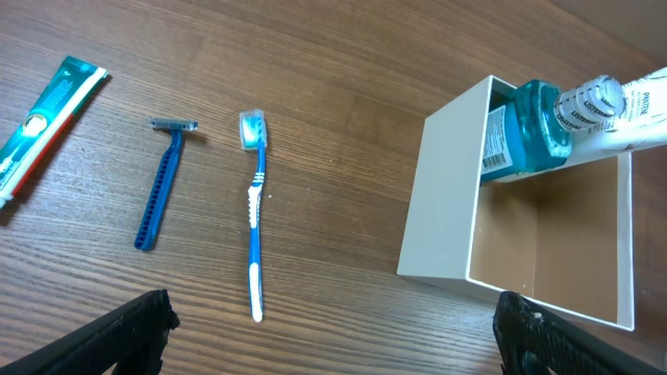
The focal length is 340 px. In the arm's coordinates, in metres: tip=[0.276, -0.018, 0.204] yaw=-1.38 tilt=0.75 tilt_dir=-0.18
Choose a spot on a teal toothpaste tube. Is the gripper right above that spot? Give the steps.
Teal toothpaste tube: at (77, 77)
Where the gripper would land: (254, 281)
Offset right in the picture ≈ -0.153 m
Offset up in the picture ≈ 0.161 m
Picture right, in the arm's axes = (cos(yaw), sin(yaw)) = (cos(-1.38), sin(-1.38)) = (0.190, -0.982)
Picture up, in the arm's axes = (-sin(yaw), cos(yaw)) = (0.982, 0.190)
Move = offset right × picture right + offset up × picture up = -0.153 × (0.190, -0.982) + 0.161 × (0.982, 0.190) = (0.129, 0.181) m
Target = tip + move = (0.276, -0.018) + (0.129, 0.181) = (0.405, 0.163) m
Distance to move = √(0.129² + 0.181²) = 0.222 m
Lined up (within 0.02 m)? 0.222 ≥ 0.02, so no
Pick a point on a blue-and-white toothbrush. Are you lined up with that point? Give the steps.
Blue-and-white toothbrush: at (253, 124)
Where the gripper would land: (254, 281)
Offset right in the picture ≈ -0.010 m
Offset up in the picture ≈ 0.139 m
Picture right, in the arm's axes = (cos(yaw), sin(yaw)) = (cos(-1.38), sin(-1.38)) = (0.190, -0.982)
Picture up, in the arm's axes = (-sin(yaw), cos(yaw)) = (0.982, 0.190)
Move = offset right × picture right + offset up × picture up = -0.010 × (0.190, -0.982) + 0.139 × (0.982, 0.190) = (0.135, 0.036) m
Target = tip + move = (0.276, -0.018) + (0.135, 0.036) = (0.411, 0.018) m
Distance to move = √(0.135² + 0.036²) = 0.140 m
Lined up (within 0.02 m)? 0.140 ≥ 0.02, so no
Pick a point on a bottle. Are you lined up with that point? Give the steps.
Bottle: at (534, 123)
Where the gripper would land: (254, 281)
Offset right in the picture ≈ 0.201 m
Offset up in the picture ≈ 0.126 m
Picture right, in the arm's axes = (cos(yaw), sin(yaw)) = (cos(-1.38), sin(-1.38)) = (0.190, -0.982)
Picture up, in the arm's axes = (-sin(yaw), cos(yaw)) = (0.982, 0.190)
Move = offset right × picture right + offset up × picture up = 0.201 × (0.190, -0.982) + 0.126 × (0.982, 0.190) = (0.162, -0.173) m
Target = tip + move = (0.276, -0.018) + (0.162, -0.173) = (0.438, -0.191) m
Distance to move = √(0.162² + (-0.173)²) = 0.237 m
Lined up (within 0.02 m)? 0.237 ≥ 0.02, so no
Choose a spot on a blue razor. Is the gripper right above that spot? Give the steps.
Blue razor: at (177, 126)
Where the gripper would land: (254, 281)
Offset right in the picture ≈ -0.073 m
Offset up in the picture ≈ 0.128 m
Picture right, in the arm's axes = (cos(yaw), sin(yaw)) = (cos(-1.38), sin(-1.38)) = (0.190, -0.982)
Picture up, in the arm's axes = (-sin(yaw), cos(yaw)) = (0.982, 0.190)
Move = offset right × picture right + offset up × picture up = -0.073 × (0.190, -0.982) + 0.128 × (0.982, 0.190) = (0.112, 0.096) m
Target = tip + move = (0.276, -0.018) + (0.112, 0.096) = (0.388, 0.078) m
Distance to move = √(0.112² + 0.096²) = 0.148 m
Lined up (within 0.02 m)? 0.148 ≥ 0.02, so no
